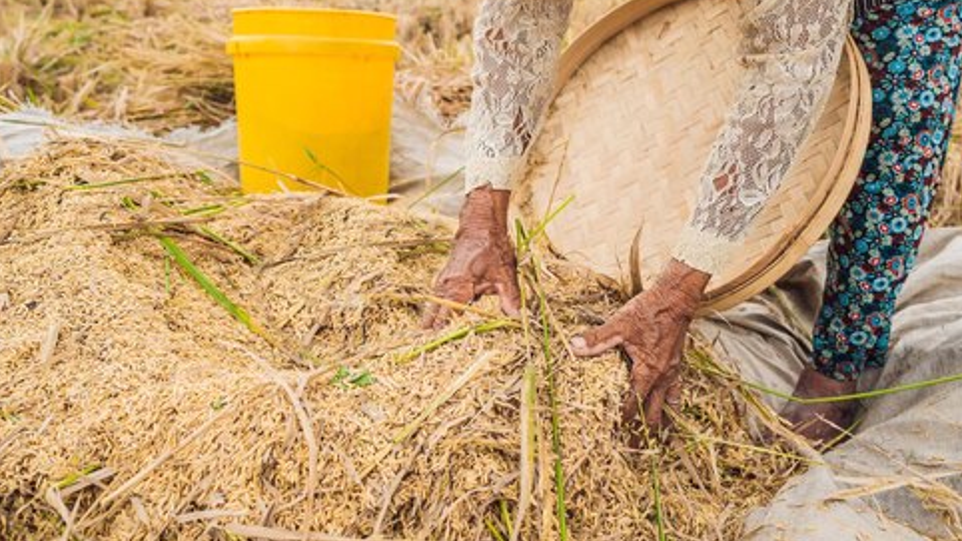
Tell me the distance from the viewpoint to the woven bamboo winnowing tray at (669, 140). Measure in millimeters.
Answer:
It's about 2066 mm away.
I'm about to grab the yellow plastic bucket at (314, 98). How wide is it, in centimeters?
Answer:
About 31.5 cm.
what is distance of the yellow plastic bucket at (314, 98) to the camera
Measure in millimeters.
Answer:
Depth: 2279 mm.
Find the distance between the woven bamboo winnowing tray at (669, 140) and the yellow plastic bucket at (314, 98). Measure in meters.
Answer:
~0.643 m
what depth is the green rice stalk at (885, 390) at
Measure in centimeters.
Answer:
Somewhere near 168.0 cm.
